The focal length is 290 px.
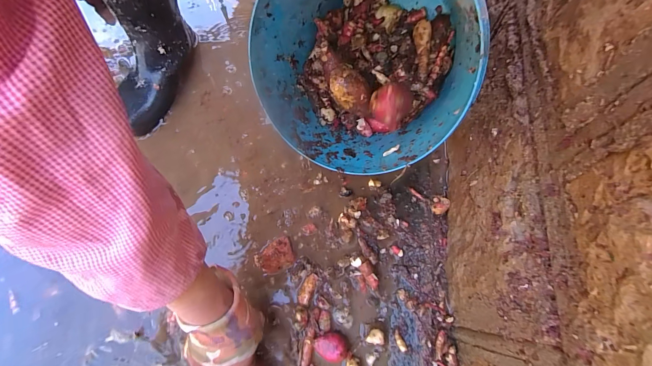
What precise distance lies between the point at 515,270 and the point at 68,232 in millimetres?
353

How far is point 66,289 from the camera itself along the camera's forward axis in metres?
0.416

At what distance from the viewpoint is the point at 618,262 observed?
174 mm

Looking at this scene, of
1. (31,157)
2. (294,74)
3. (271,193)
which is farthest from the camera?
(271,193)

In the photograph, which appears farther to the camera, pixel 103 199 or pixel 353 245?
pixel 353 245

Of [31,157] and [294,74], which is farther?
[294,74]

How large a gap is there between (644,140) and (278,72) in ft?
1.170

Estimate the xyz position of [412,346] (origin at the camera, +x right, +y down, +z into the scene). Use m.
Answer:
(0.115, 0.216, 0.381)

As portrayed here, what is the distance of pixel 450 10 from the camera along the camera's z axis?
1.414 ft

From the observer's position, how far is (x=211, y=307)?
0.963 feet

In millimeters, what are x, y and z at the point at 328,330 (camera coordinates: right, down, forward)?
(3, 200, 390)

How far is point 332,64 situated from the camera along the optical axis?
38.8cm

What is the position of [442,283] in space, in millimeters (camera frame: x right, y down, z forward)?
(166, 144, 410)

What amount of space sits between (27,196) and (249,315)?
9.75 inches

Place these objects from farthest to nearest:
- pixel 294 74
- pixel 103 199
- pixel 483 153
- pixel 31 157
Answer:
pixel 294 74 > pixel 483 153 > pixel 103 199 > pixel 31 157

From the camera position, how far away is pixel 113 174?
0.557ft

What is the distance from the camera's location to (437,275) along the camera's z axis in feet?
1.350

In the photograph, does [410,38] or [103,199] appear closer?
[103,199]

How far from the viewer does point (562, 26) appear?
0.269 metres

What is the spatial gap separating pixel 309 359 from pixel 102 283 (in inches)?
10.64

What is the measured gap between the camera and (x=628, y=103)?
190 mm

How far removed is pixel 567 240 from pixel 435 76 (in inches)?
11.57

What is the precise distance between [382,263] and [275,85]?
29.1cm
